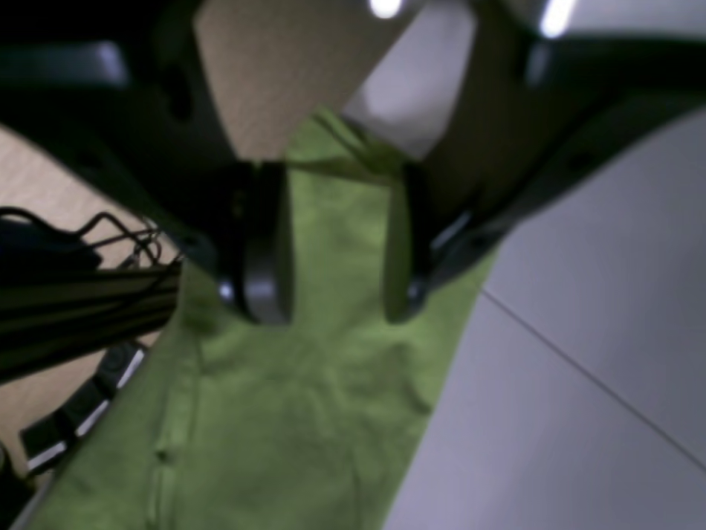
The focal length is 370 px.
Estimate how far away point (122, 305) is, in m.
0.372
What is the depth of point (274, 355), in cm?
19.7
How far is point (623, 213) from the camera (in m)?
0.197
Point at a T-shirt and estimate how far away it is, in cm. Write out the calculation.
Pixel: (275, 413)
Opposite edges: (164, 332), (401, 481)
Apparent size = sqrt((401 - 164)**2 + (481 - 332)**2) = 280 px
True size ~ 13.9 cm
Depth = focal length * true size / apparent size = 370 * 13.9 / 280 = 18.4 cm
